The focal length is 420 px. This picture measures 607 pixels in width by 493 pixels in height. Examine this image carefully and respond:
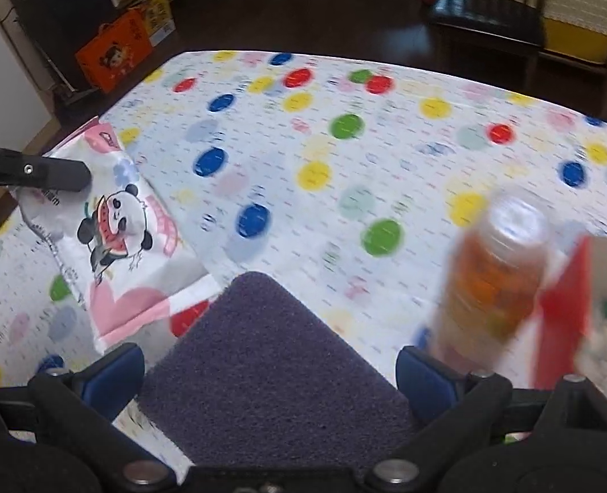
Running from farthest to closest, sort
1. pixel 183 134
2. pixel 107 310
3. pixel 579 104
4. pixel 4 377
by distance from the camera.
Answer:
pixel 579 104 > pixel 183 134 > pixel 4 377 > pixel 107 310

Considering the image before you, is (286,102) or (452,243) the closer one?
(452,243)

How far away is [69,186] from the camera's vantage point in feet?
0.599

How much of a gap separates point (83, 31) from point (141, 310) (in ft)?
8.084

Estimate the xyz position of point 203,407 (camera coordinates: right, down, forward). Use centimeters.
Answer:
(-2.9, 4.7, 11.6)

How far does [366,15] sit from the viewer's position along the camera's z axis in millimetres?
2229

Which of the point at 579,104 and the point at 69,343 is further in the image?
the point at 579,104

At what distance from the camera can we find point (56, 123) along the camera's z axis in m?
2.058

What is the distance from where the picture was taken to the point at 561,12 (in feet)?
4.313

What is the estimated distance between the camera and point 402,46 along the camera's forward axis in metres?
1.954

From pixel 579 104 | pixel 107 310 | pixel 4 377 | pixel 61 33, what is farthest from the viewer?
pixel 61 33

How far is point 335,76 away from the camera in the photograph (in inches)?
23.85

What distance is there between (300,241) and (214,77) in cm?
38.3

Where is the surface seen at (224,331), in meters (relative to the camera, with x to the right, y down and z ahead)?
(-0.025, 0.027, 0.131)

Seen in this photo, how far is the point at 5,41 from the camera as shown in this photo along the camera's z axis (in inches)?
61.30

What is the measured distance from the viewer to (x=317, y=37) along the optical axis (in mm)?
2123

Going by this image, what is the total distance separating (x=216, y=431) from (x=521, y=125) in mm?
537

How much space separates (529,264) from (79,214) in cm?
23.0

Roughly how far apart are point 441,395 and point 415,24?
2.427m

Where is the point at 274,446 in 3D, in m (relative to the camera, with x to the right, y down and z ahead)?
(-0.007, 0.056, 0.110)

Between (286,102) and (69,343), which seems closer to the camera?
(69,343)

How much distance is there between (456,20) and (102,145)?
149.1cm

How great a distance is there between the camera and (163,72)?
70.6 cm
